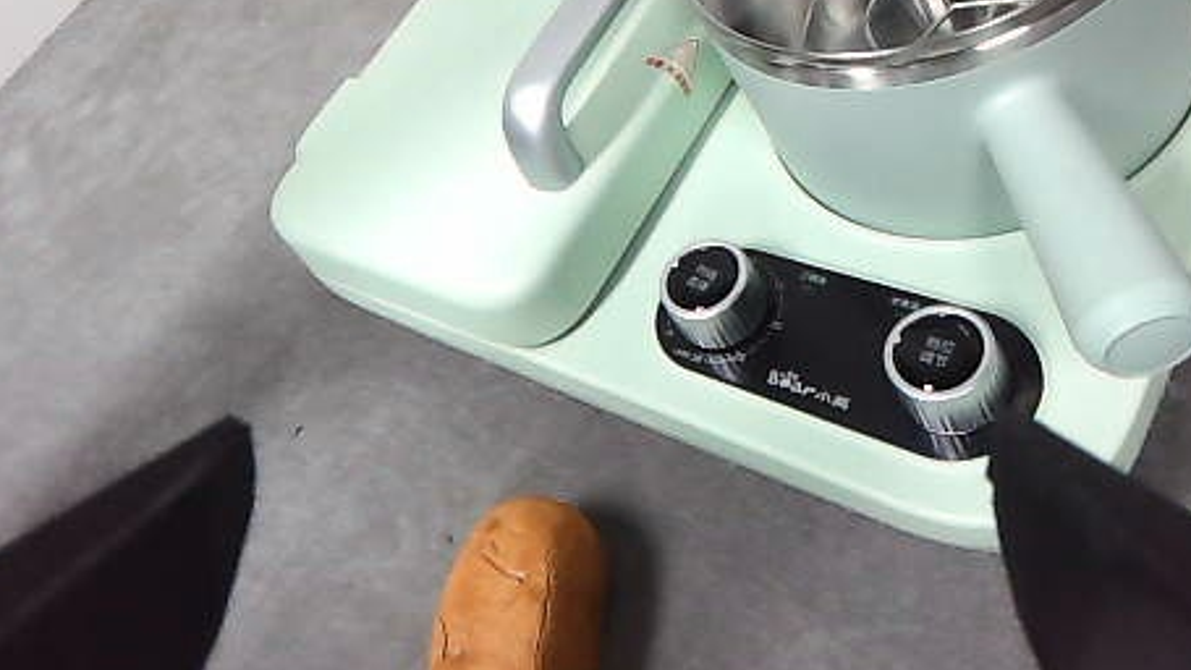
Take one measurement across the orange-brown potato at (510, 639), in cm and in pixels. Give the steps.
Physical size ~ 5.7 cm
Edge pixels: (433, 623), (599, 658)
Size in the image = sqrt((599 - 433)**2 + (658 - 623)**2) = 170 px
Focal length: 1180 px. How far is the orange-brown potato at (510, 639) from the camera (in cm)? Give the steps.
Distance = focal length * physical size / size in the image = 1180 * 5.7 / 170 = 39.6 cm
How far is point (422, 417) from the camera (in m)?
0.511
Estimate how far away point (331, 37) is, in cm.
73.1
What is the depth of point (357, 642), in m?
0.456
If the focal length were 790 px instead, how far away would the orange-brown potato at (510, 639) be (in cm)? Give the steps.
Distance = focal length * physical size / size in the image = 790 * 5.7 / 170 = 26.5 cm
